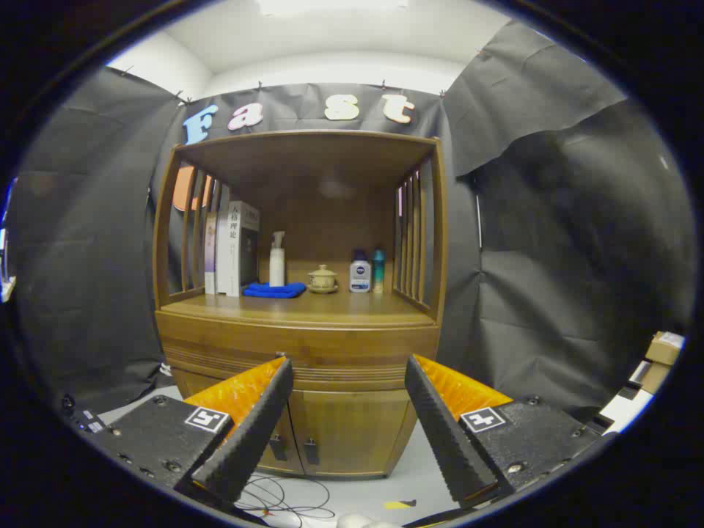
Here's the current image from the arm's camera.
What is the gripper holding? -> Nothing; the jaws are open and empty.
Identify whichever of the wooden cabinet at pixel (346,433) and the small lidded pot at pixel (321,278) lies farther from the camera. Answer in JSON. -> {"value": "small lidded pot"}
How far from the camera would you say the countertop at pixel (295,309) is (cm)? Roughly is fine. Answer in JSON. -> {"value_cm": 46}
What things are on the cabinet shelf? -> Books, bottles, a blue cloth and a lidded pot or cup.
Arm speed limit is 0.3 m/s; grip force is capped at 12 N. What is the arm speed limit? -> 0.3 m/s
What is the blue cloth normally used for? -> It is normally used for wiping or drying things.
what depth is the point at pixel (297,352) at
In cm, please. Roughly is fine. Answer in JSON. -> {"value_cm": 36}
